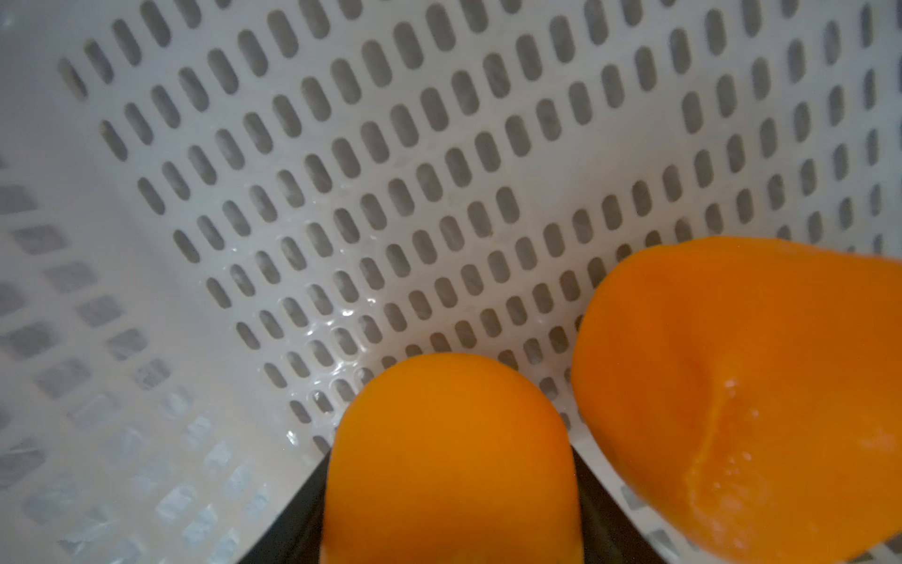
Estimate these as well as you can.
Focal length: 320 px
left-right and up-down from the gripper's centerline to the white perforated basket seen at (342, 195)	Left: 1.3 in and up: 2.7 in
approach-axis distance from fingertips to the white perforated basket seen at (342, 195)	1.2 in
